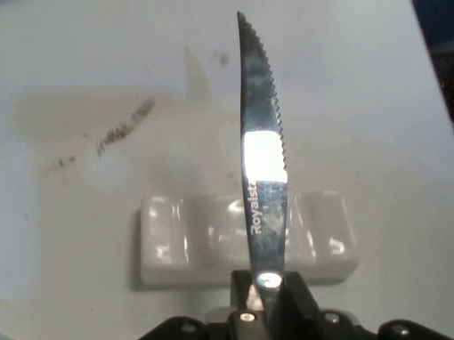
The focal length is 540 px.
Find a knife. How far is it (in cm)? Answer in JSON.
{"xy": [264, 177], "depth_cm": 18.3}
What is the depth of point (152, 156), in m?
0.299
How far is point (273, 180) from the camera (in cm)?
18.3
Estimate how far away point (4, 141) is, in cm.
30.0
